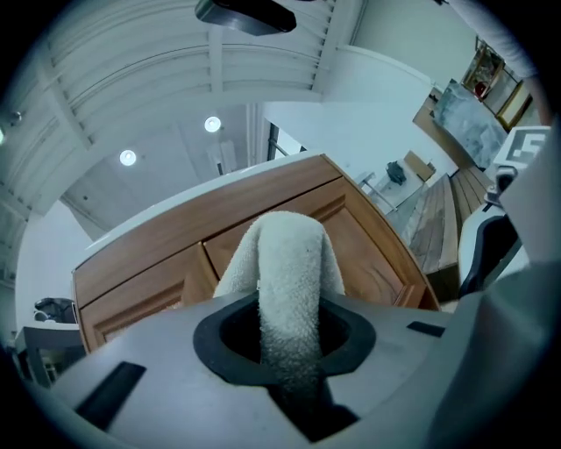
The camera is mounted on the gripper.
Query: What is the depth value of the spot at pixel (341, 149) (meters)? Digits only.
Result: 2.593
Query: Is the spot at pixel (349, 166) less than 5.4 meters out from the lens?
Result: Yes
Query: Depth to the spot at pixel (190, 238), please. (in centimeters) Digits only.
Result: 15.3
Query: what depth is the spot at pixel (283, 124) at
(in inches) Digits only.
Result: 144.4
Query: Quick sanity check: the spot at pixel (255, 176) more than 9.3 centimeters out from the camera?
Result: Yes
